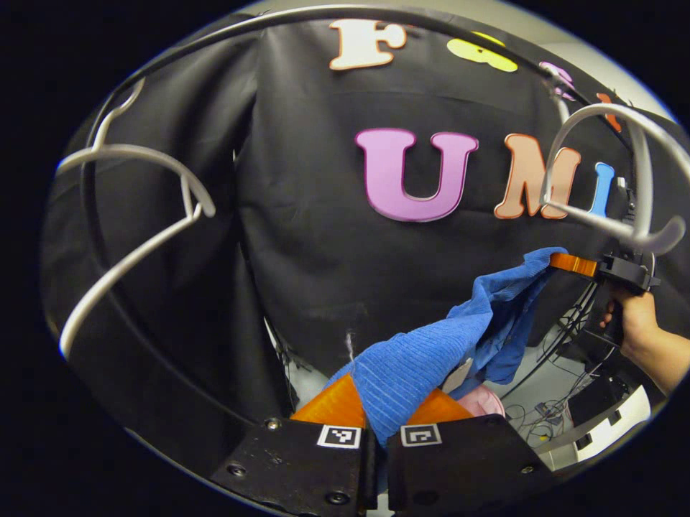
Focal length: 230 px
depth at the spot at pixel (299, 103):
44.5 cm.
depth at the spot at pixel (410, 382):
9.1 cm.
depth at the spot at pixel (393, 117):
46.3 cm.
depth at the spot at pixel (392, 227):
60.5 cm.
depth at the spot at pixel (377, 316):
74.9 cm.
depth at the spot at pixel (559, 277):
58.8 cm.
